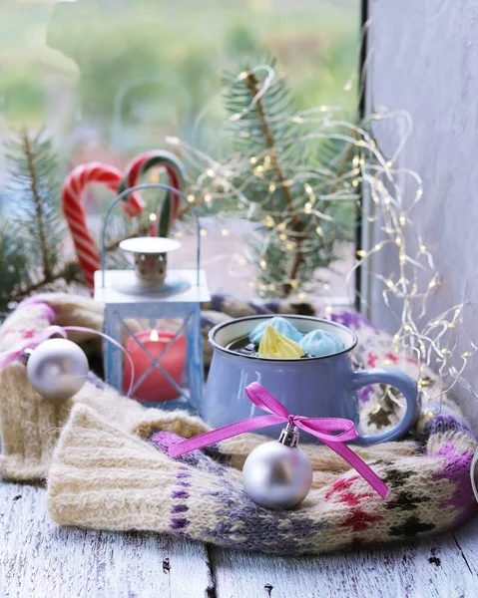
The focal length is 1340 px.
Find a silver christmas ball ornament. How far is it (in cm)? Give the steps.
Position in the image: (278, 472)
Opposite edges: (265, 506), (294, 427)
Size in the image = sqrt((294 - 265)**2 + (506 - 427)**2) = 84 px
True size ~ 4.8 cm
Depth = focal length * true size / size in the image = 1340 * 4.8 / 84 = 76.6 cm
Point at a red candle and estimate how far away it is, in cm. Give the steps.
Position in the image: (155, 377)
Opposite edges: (150, 402), (160, 331)
Size in the image = sqrt((160 - 150)**2 + (402 - 331)**2) = 72 px
True size ~ 5.1 cm
Depth = focal length * true size / size in the image = 1340 * 5.1 / 72 = 94.9 cm
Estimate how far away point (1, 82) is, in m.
1.193
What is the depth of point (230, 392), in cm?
83.9
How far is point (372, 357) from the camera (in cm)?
95.0
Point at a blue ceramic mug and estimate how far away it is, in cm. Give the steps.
Position in the image: (296, 381)
Opposite edges: (211, 369), (416, 397)
Size in the image = sqrt((416 - 211)**2 + (397 - 369)**2) = 207 px
True size ~ 12.9 cm
Depth = focal length * true size / size in the image = 1340 * 12.9 / 207 = 83.5 cm
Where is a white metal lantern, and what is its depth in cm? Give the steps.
Position in the image: (151, 307)
Opposite edges: (137, 185), (167, 407)
Size in the image = sqrt((167 - 137)**2 + (407 - 185)**2) = 224 px
True size ~ 15.6 cm
Depth = focal length * true size / size in the image = 1340 * 15.6 / 224 = 93.3 cm
